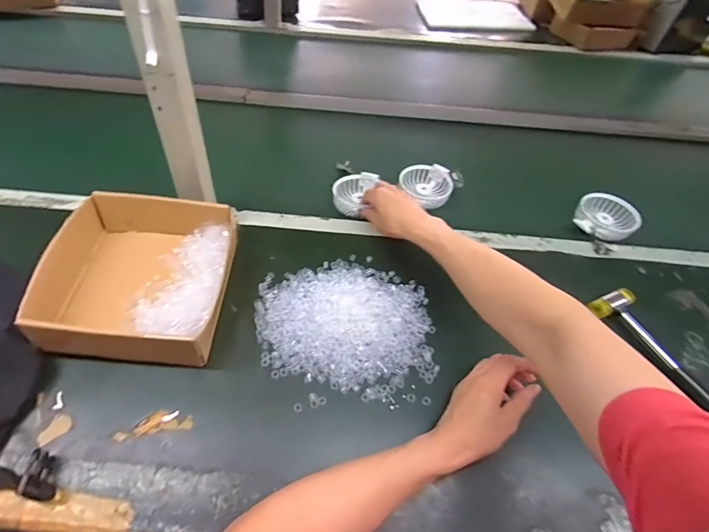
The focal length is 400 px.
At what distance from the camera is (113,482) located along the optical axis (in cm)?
37.8

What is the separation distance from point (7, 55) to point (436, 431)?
65.90 inches

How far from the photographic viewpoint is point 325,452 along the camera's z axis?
0.430m

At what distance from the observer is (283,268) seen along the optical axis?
55.5 cm

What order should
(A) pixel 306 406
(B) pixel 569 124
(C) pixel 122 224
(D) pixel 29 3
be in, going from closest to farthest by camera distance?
(A) pixel 306 406
(C) pixel 122 224
(B) pixel 569 124
(D) pixel 29 3

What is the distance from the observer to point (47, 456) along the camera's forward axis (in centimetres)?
37.3

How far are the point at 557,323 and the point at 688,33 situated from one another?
1.370 metres

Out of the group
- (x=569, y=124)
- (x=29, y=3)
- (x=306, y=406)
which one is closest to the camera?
(x=306, y=406)

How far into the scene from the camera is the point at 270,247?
1.889 feet

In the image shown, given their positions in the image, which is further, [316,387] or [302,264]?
[302,264]

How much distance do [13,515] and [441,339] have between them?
1.655 feet

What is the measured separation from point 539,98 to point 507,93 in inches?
4.08

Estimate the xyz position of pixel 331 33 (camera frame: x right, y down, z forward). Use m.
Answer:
(-0.074, -0.690, 1.185)

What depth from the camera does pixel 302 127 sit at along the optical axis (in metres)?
0.952

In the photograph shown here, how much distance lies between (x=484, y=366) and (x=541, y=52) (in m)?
1.138

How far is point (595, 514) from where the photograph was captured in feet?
1.411

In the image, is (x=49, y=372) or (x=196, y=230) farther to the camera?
(x=196, y=230)

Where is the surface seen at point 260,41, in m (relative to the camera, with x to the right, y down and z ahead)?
(-0.282, -0.662, 1.159)

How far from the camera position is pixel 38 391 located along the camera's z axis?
41.4cm

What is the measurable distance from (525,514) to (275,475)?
0.254m

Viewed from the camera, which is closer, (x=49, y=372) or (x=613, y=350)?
(x=613, y=350)

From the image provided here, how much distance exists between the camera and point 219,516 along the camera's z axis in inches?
14.84

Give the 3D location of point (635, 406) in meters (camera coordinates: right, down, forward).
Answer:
(0.187, 0.094, 0.289)
